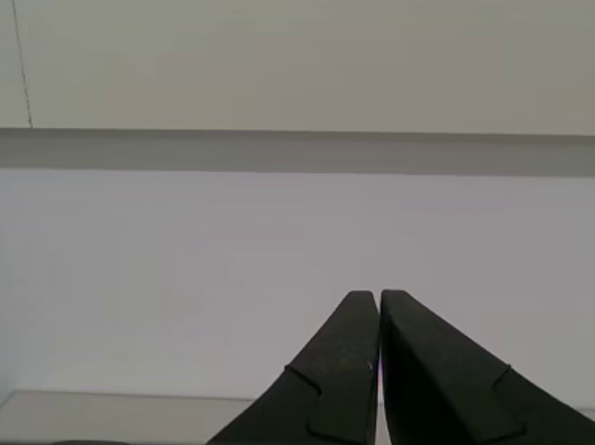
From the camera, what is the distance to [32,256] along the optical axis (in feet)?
1.831

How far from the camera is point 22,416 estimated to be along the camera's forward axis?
0.561 meters

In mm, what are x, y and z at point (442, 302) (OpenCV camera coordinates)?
(131, 72, 547)

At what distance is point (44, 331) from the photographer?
1.925 ft

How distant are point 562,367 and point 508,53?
0.304 m

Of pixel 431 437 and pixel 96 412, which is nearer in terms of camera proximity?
pixel 431 437

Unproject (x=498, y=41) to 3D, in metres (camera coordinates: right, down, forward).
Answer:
(0.146, -0.131, 0.437)

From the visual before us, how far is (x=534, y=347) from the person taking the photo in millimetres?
561

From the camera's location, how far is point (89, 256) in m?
0.554

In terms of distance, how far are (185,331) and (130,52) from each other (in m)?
0.265

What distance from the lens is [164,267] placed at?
55.5 centimetres

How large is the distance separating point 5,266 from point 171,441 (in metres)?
0.220

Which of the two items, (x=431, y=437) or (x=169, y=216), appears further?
(x=169, y=216)

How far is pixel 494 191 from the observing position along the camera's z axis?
0.510 m

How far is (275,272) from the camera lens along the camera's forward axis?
1.800 feet

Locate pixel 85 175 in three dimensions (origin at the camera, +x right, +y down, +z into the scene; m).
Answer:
(-0.183, -0.040, 0.527)

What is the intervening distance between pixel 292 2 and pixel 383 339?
39.3 cm

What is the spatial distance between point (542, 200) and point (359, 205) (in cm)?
15.4

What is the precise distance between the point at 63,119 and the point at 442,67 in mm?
298

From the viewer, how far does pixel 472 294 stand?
1.785 feet

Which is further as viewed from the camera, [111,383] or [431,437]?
[111,383]
